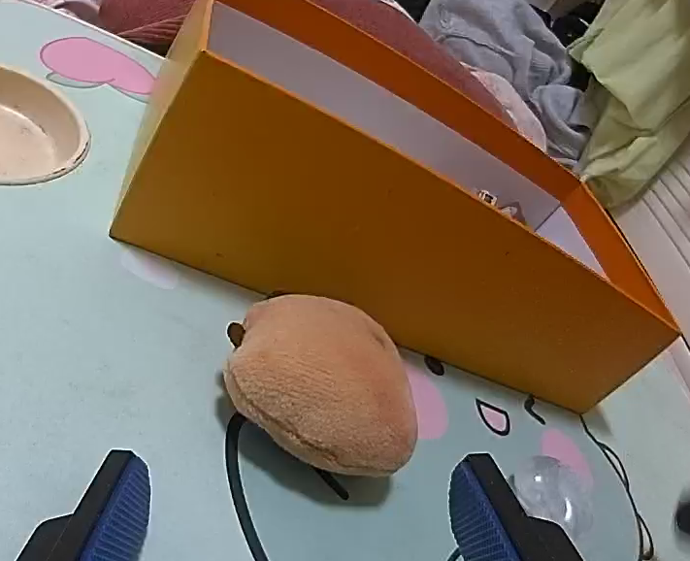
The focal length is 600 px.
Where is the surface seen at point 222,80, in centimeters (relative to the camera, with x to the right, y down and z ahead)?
(-3.1, -5.3, 15.0)

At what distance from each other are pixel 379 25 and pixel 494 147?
0.114 m

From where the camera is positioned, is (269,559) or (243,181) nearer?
(269,559)

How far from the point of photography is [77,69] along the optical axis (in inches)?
8.91

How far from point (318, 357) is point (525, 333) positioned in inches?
4.53

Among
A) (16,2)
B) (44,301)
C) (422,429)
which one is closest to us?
(44,301)

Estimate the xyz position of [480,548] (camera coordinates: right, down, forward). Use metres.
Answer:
(0.025, 0.048, 0.099)

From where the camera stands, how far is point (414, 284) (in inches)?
8.11

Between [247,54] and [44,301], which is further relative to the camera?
[247,54]

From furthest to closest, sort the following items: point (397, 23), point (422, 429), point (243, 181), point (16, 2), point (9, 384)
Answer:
1. point (397, 23)
2. point (16, 2)
3. point (422, 429)
4. point (243, 181)
5. point (9, 384)

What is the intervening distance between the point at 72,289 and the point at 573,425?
228mm

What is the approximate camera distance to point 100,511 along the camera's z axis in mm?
88

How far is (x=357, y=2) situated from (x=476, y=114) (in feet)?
0.382

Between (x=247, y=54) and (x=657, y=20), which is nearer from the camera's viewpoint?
(x=247, y=54)

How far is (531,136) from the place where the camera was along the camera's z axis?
3.422ft

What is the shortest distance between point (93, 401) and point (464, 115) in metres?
0.237

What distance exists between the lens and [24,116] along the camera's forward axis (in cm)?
19.3

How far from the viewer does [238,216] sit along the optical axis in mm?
179

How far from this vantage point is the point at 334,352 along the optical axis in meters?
0.143

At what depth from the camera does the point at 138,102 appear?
0.772 ft

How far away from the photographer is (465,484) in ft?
0.358

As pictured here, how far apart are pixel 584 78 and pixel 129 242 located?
3.917 ft

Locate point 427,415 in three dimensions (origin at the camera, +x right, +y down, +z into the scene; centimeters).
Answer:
(2.9, 4.7, 20.3)
